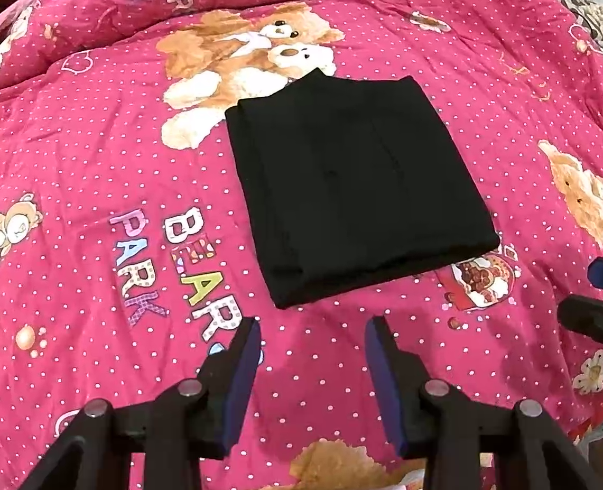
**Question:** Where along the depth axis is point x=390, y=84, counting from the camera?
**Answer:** 31.0 cm

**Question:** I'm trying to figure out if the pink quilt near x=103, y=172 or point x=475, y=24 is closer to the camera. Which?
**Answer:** the pink quilt near x=103, y=172

